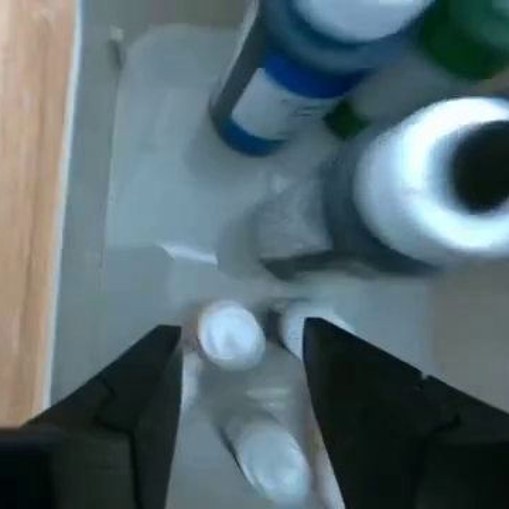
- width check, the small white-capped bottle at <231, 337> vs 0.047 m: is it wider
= No
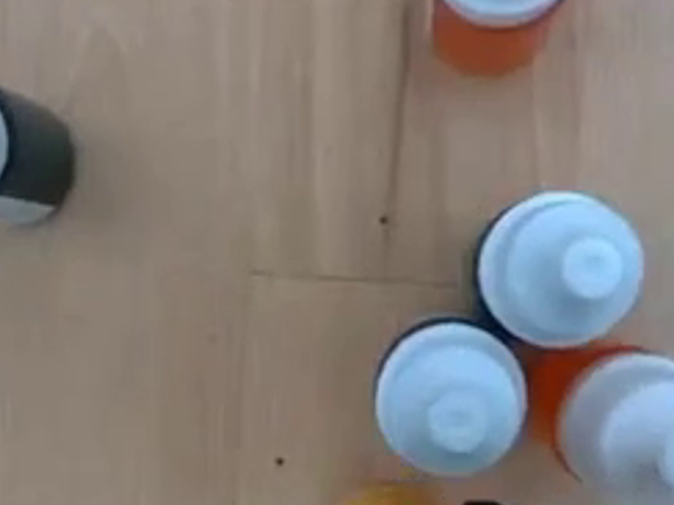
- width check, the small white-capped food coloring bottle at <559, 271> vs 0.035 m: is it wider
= No
